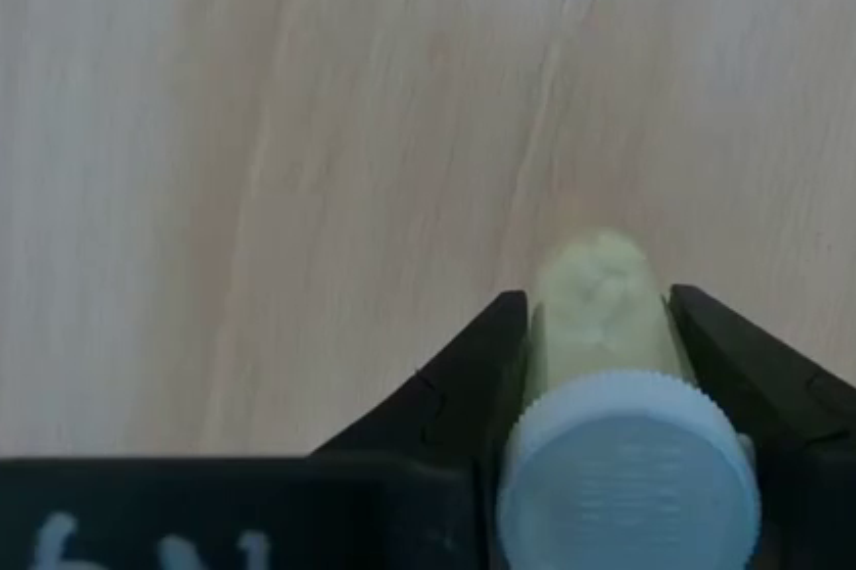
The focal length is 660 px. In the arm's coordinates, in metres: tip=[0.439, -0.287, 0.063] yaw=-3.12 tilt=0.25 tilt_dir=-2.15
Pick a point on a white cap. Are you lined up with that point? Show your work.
White cap: pixel (630, 468)
Where the gripper would land: (567, 288)
Gap right in the picture ≈ -0.008 m (as if seen from straight overhead; perspective puts the point's pixel right of the landing spot)
Gap up in the picture ≈ 0.002 m
Picture right, in the arm's axes = (cos(yaw), sin(yaw)) = (cos(-3.12), sin(-3.12)) = (-1.000, -0.022)
Picture up, in the arm's axes = (-sin(yaw), cos(yaw)) = (0.022, -1.000)
Move = gap right × picture right + gap up × picture up = -0.008 × (-1.000, -0.022) + 0.002 × (0.022, -1.000) = (0.008, -0.002) m
New position = tip + move = (0.439, -0.287) + (0.008, -0.002) = (0.447, -0.289) m
Distance to move = √(0.008² + (-0.002)²) = 0.008 m
Lined up (within 0.02 m)? 0.008 < 0.02, so yes
